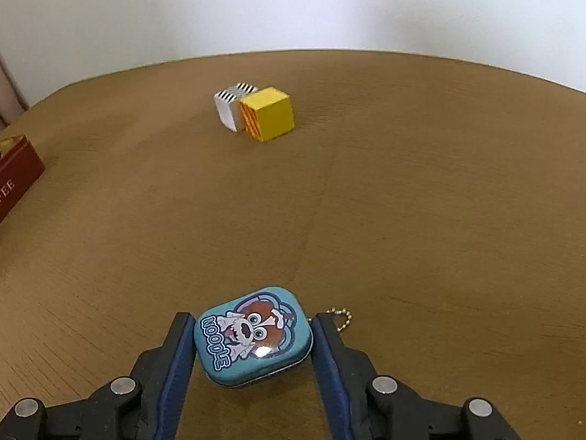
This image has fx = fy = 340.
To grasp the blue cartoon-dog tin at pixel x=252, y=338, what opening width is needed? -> 3.7 cm.
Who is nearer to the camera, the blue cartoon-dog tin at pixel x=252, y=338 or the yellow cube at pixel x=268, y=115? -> The blue cartoon-dog tin.
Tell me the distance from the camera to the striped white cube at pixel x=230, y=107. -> 26.6 cm.
